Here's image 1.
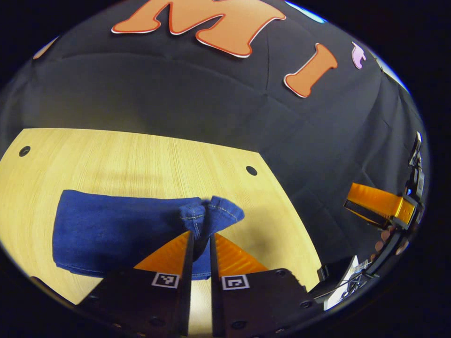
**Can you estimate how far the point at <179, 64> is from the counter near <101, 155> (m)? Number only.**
0.332

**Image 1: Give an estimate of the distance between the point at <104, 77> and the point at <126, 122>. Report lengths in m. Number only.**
0.174

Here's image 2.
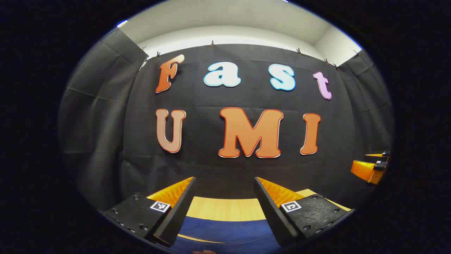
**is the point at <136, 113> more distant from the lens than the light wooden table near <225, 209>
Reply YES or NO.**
YES

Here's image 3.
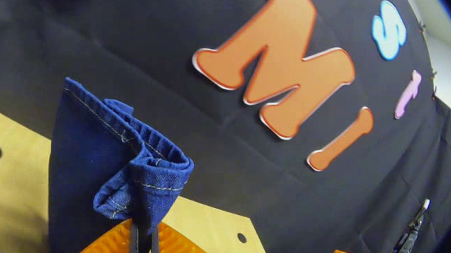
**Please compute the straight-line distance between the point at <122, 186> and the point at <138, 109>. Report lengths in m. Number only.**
0.369

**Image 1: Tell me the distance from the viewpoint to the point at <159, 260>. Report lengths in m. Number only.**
0.080

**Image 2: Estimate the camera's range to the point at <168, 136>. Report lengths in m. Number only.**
0.729

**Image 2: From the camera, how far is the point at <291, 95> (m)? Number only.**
0.678

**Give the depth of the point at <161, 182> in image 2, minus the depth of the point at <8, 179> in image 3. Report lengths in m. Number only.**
0.426

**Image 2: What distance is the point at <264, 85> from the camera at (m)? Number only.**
0.686

